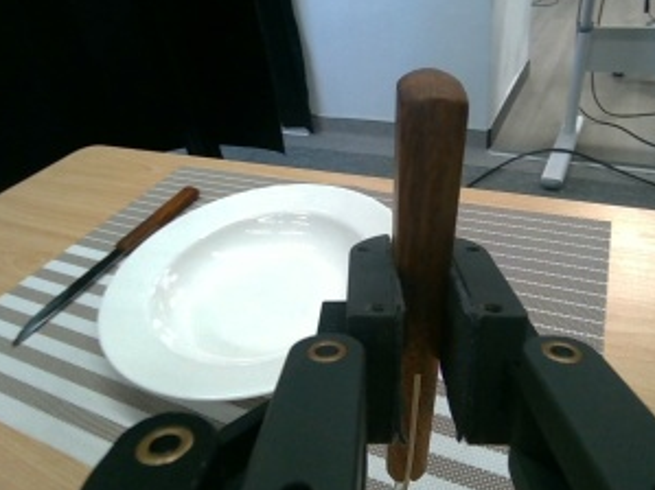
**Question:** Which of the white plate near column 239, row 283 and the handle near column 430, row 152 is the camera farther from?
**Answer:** the white plate

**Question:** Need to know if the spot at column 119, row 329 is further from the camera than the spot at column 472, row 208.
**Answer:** no

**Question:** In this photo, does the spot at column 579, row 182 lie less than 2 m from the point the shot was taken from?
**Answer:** yes

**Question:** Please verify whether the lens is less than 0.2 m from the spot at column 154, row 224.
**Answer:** no

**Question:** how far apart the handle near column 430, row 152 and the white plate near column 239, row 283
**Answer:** 0.30 m

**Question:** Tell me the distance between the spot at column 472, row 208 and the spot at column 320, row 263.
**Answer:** 0.14 m

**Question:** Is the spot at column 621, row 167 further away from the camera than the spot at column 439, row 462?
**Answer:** yes

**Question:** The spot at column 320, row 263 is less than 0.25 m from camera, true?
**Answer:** no

